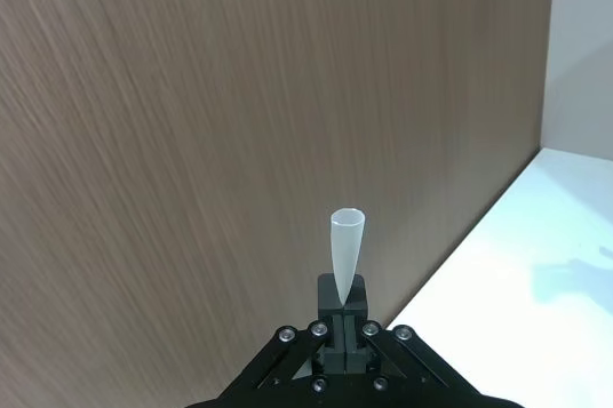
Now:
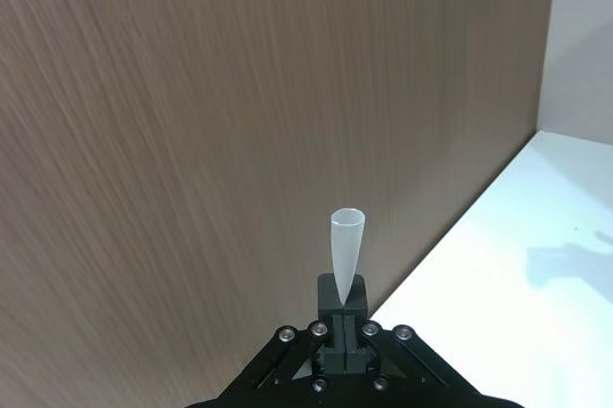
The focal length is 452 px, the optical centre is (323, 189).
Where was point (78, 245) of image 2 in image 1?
[108, 261]
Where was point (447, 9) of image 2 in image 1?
[448, 36]
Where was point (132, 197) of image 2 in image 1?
[156, 217]
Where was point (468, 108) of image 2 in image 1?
[471, 128]
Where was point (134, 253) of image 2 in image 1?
[157, 268]
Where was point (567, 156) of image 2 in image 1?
[572, 172]
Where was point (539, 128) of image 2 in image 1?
[543, 145]
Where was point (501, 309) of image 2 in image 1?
[507, 323]
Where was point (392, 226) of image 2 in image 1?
[399, 243]
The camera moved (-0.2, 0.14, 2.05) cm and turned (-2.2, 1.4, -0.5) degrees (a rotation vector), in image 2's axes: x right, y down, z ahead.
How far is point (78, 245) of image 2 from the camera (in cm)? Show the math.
In image 1: (108, 261)
Lens distortion: small
Corrected for the turn = (108, 261) rotated by (2.2, -1.4, 0.5) degrees = (95, 242)
Shift in x = 95 - 78 = 17 px
Pixels from centre = 95 - 323 = -228 px
Depth = (focal length * move right - pixels from centre * move ahead) / shift = (452 * (-0.2) - (-228) * 2.05) / 17 = (-90.4 - (-467.4)) / 17 = 377 / 17 = 22.2 cm
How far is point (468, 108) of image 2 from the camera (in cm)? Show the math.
In image 1: (471, 128)
Lens distortion: small
Corrected for the turn = (471, 128) rotated by (2.2, -1.4, 0.5) degrees = (460, 112)
Shift in x = 460 - 468 = -8 px, too small to triangulate
Depth: about 49.3 cm
